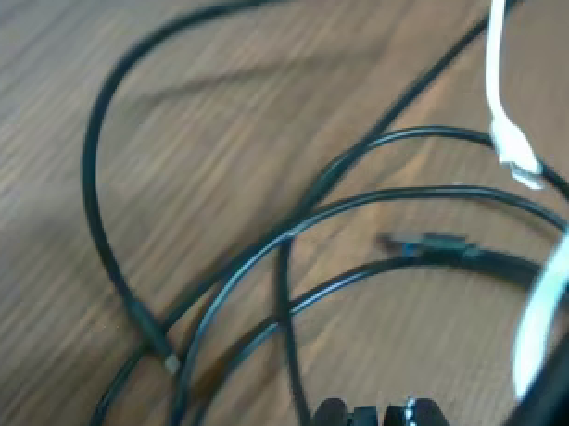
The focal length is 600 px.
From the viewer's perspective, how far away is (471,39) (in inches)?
12.00

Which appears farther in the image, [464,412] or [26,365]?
[26,365]

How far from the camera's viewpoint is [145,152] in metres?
0.29

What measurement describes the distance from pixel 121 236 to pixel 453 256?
14.3 centimetres

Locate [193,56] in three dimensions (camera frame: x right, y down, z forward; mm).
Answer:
(-45, -80, 320)

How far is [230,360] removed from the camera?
0.24 m

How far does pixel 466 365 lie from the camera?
0.23m

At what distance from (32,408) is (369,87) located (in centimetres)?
20.0

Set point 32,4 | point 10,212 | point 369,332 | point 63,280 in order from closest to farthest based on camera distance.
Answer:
point 369,332 → point 63,280 → point 10,212 → point 32,4

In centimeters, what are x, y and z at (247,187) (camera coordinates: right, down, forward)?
(-1.5, -1.1, 27.8)

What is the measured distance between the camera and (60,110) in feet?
1.03

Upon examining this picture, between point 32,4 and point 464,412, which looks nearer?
point 464,412

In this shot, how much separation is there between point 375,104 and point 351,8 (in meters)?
0.07

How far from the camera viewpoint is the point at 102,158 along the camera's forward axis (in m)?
0.29

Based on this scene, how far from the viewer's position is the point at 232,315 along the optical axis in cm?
24.9

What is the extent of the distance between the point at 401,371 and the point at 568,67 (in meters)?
0.18

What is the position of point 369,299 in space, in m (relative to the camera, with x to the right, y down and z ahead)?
(0.035, 0.035, 0.244)

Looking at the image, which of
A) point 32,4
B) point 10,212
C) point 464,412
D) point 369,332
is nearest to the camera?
point 464,412

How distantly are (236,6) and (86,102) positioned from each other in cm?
9.4

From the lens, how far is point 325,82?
30.2 centimetres

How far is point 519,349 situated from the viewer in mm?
225

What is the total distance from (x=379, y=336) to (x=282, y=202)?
0.07 m
